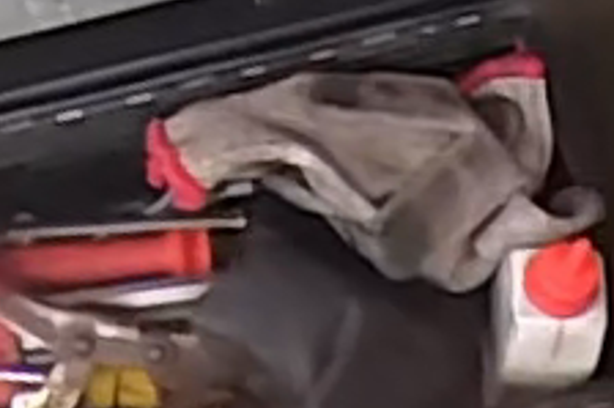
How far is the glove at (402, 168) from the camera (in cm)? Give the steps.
Endpoints: (150, 185), (596, 193)
Actual size ≈ 17.7 cm
Size in the image = √((596 - 150)² + (193 - 185)²) = 446 px
Focal length ≈ 1540 px
Depth = focal length · actual size / size in the image = 1540 · 17.7 / 446 = 61.1 cm
